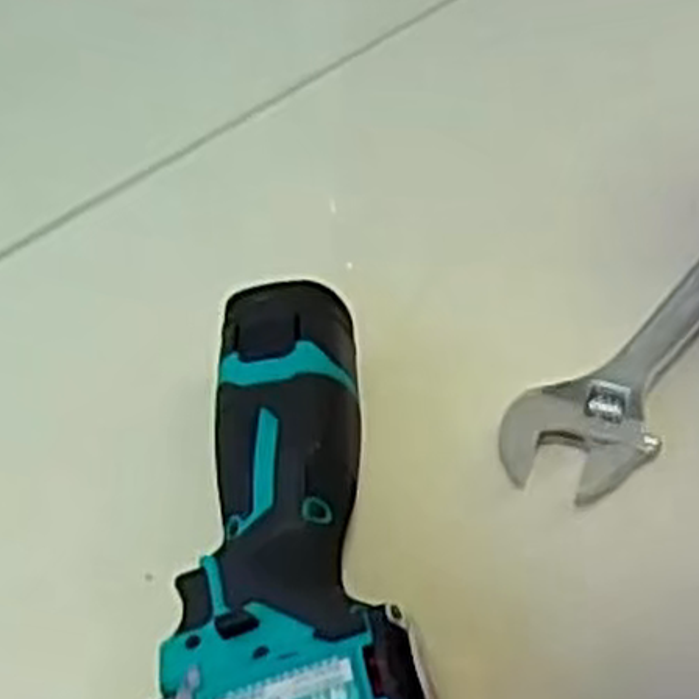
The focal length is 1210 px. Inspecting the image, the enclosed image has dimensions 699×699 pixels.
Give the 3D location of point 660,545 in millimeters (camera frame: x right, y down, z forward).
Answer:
(121, 76, 463)

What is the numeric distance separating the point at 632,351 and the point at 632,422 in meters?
0.036

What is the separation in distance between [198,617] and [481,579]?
0.351ft

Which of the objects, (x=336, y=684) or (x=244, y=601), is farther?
(x=244, y=601)

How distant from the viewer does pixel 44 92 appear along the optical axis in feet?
3.563

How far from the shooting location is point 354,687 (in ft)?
1.231

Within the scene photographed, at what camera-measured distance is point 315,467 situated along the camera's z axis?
44.7 centimetres

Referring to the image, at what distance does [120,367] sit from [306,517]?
156mm

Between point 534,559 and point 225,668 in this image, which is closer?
point 225,668

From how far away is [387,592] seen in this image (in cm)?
44.8

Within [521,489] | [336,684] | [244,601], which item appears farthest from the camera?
[521,489]

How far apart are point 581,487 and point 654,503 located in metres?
0.029

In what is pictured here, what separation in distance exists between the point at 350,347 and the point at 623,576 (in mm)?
137

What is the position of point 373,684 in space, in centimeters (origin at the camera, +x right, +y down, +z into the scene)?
(0.8, 10.6, 38.0)

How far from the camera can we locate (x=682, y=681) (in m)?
0.434

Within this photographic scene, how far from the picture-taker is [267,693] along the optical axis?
38.1 cm

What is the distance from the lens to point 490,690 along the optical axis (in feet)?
1.430

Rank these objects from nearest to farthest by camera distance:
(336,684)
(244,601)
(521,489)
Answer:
(336,684), (244,601), (521,489)

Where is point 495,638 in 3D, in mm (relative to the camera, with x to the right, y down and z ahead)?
(54, 108, 444)

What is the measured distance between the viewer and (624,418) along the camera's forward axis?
487 mm

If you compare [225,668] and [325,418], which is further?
[325,418]

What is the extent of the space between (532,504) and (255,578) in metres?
0.119

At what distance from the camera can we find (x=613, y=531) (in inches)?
18.42
